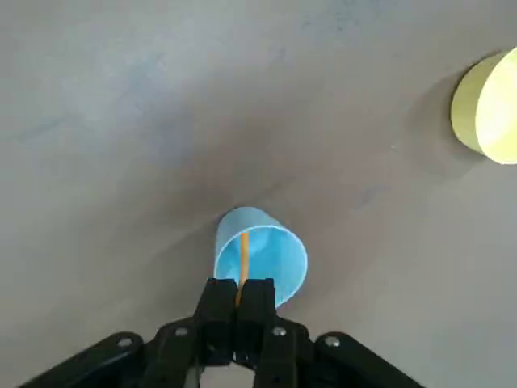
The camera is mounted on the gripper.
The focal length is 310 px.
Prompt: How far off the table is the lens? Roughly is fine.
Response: 29 cm

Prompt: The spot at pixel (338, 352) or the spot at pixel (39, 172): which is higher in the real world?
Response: The spot at pixel (338, 352)

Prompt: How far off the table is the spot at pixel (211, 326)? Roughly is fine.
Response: 20 cm

